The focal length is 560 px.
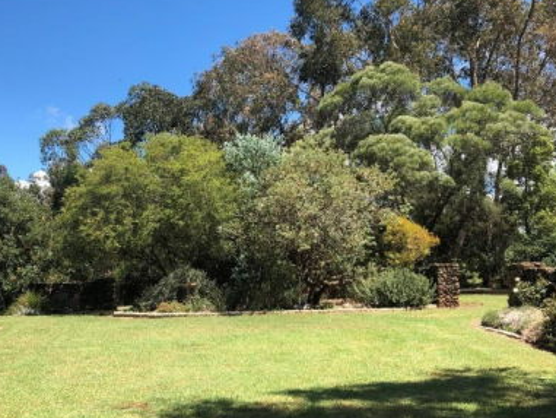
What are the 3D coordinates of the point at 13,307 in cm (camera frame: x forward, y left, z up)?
(1986, 984, -367)

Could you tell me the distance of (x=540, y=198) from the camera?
26.6 meters

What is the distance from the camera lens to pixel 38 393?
6.45 meters

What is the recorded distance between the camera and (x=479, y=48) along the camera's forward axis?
33565 mm

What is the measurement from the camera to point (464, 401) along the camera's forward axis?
6341 millimetres

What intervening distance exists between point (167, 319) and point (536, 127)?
1861 cm

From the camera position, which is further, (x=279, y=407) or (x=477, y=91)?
(x=477, y=91)

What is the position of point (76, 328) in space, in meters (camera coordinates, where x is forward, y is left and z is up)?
(13.73, 5.14, -3.03)

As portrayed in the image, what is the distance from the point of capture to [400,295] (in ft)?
56.5

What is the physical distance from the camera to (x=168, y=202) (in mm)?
18901

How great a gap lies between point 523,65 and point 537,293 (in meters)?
25.4

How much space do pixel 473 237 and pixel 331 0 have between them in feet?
54.1

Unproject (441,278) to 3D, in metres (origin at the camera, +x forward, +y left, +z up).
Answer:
(18.18, -5.11, -2.20)

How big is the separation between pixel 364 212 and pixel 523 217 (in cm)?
1278

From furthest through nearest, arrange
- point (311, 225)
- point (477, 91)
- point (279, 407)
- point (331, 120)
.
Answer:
1. point (331, 120)
2. point (477, 91)
3. point (311, 225)
4. point (279, 407)

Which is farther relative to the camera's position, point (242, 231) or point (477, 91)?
point (477, 91)

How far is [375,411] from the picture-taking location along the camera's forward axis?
5864 mm

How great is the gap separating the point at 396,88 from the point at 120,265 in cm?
1515

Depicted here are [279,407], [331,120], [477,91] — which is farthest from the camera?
[331,120]

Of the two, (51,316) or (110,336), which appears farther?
(51,316)

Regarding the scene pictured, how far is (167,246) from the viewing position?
19961 mm

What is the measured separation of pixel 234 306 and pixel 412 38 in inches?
848

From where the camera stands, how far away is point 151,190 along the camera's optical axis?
18.9m
